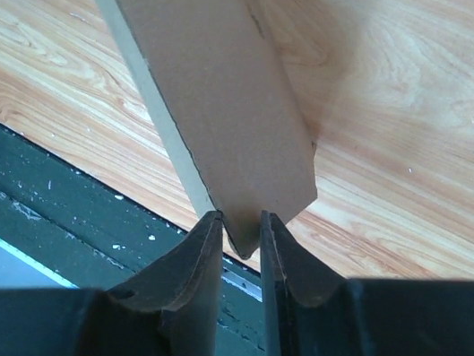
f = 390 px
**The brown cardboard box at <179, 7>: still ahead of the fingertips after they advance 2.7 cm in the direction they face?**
Yes.

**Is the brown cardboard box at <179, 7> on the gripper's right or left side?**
Left.

